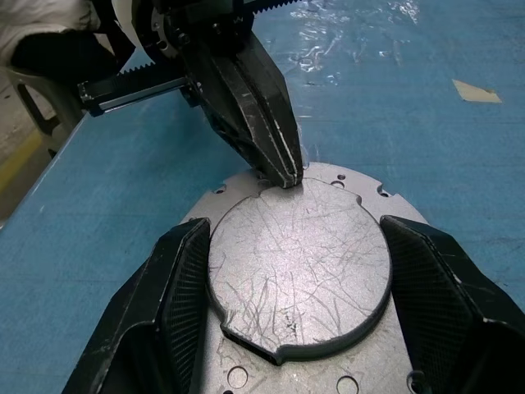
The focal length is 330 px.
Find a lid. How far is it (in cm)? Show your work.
Pixel: (300, 262)
Opposite edges: (213, 297), (386, 245)
Size in the image = √((386 - 213)² + (297 - 245)²) = 181 px
Actual size ≈ 5.0 cm
Depth = focal length × actual size / size in the image = 330 × 5.0 / 181 = 9.1 cm
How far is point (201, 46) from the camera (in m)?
0.127
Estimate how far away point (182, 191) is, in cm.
18.3
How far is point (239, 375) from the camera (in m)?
0.075
